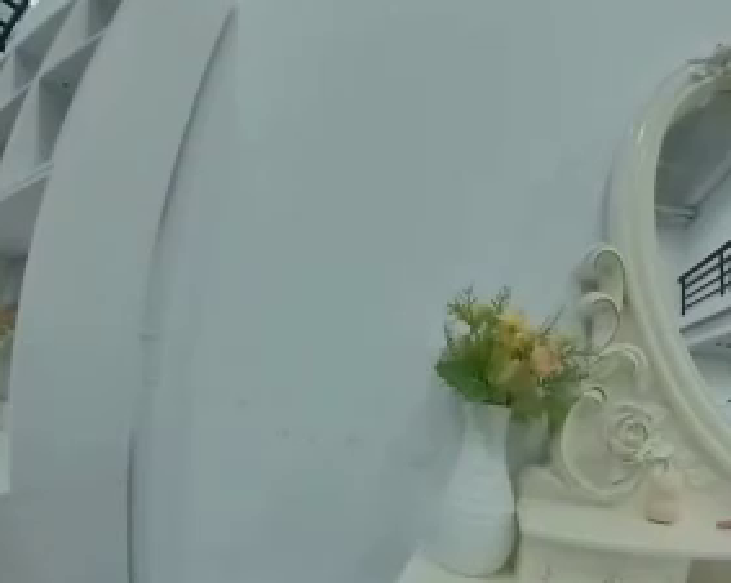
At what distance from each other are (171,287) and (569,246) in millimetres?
673

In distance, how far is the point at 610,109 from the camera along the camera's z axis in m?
0.56

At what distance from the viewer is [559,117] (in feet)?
1.90

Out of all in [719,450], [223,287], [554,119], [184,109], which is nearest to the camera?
[719,450]

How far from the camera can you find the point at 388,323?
56.5cm

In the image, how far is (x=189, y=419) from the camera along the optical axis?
24.73 inches

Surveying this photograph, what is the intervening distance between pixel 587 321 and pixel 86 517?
84.6 centimetres

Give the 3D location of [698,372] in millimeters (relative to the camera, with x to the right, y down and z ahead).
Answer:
(397, 69, 373)

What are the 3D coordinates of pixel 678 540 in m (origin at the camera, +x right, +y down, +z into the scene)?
(0.306, 0.216, 0.255)

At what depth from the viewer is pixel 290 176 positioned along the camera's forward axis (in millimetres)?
704

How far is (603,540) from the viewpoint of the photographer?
26.1 centimetres

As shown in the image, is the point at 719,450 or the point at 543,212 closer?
the point at 719,450

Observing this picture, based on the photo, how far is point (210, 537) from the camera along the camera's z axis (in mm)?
551

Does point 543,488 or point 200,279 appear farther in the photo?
point 200,279

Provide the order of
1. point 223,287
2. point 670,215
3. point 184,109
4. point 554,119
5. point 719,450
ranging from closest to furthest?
point 719,450
point 670,215
point 554,119
point 223,287
point 184,109

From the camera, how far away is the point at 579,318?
0.45m

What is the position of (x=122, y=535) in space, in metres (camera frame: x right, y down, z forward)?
(-0.482, 0.429, 0.580)

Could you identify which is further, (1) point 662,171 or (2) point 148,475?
(2) point 148,475

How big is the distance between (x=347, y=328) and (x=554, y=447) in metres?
0.33

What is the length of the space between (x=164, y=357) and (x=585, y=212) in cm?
73.0

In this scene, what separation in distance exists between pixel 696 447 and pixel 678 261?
0.816 feet

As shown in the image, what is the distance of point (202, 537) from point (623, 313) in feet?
2.41

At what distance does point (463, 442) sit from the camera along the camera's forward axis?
409mm
